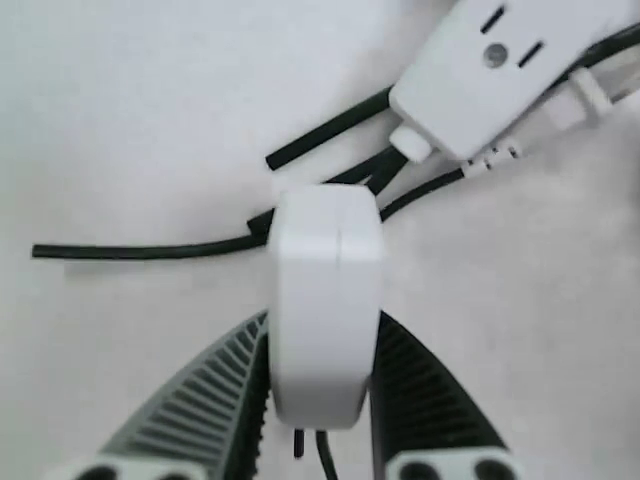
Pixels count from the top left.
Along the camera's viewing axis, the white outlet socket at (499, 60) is 0.097m out.
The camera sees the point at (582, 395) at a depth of 0.150m.
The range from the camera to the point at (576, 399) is 0.151m.
